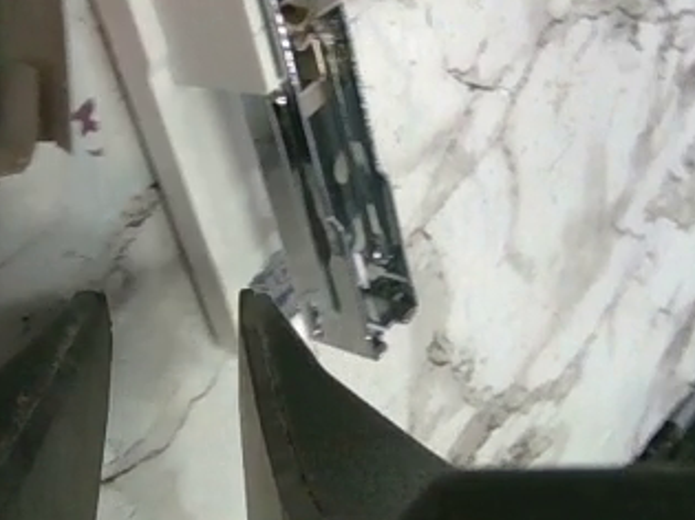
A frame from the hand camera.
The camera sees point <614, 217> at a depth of 344 millimetres.
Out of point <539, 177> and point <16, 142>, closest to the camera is point <16, 142>.
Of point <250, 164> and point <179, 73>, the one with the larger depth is point <250, 164>.
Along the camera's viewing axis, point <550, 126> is 283 millimetres out.
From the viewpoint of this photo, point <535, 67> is 265 millimetres away.
